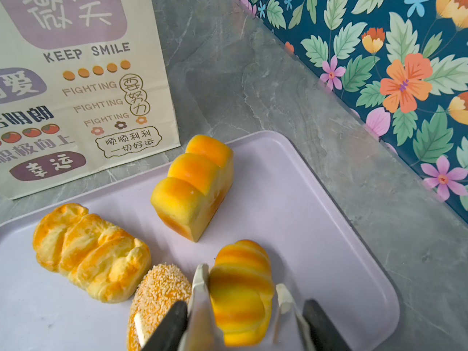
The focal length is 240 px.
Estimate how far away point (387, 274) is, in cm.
28.5
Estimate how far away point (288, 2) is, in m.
0.495
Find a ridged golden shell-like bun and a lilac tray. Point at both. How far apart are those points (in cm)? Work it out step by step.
Ridged golden shell-like bun: at (85, 248), depth ≈ 22.8 cm
Lilac tray: at (44, 341), depth ≈ 22.5 cm
Offset in the image plane ≈ 8.6 cm
Depth offset = 22.8 - 22.5 = 0.3 cm
Total distance = sqrt(offset in the image plane^2 + depth offset^2) = sqrt(8.6^2 + 0.3^2) = 8.6 cm
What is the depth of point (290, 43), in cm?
52.9
